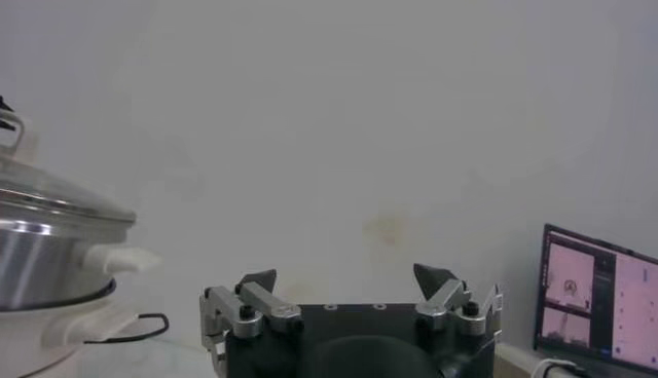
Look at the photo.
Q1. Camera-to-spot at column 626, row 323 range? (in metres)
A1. 0.706 m

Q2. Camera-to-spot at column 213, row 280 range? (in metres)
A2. 0.654 m

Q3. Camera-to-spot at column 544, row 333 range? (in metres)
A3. 0.659 m

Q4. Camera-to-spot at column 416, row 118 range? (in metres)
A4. 0.735 m

